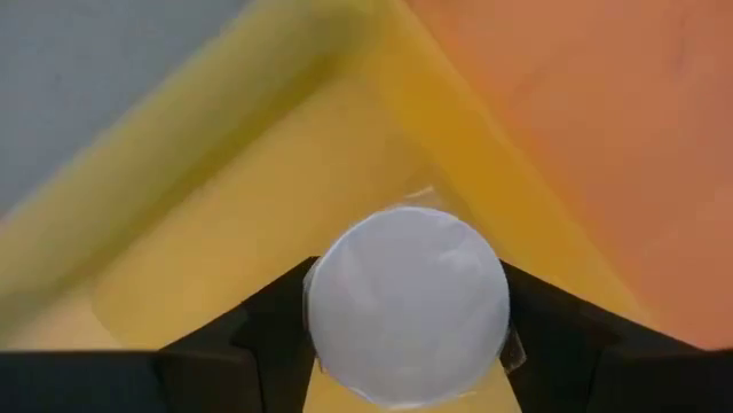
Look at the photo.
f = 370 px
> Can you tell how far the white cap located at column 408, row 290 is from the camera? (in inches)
Close to 3.2 inches.
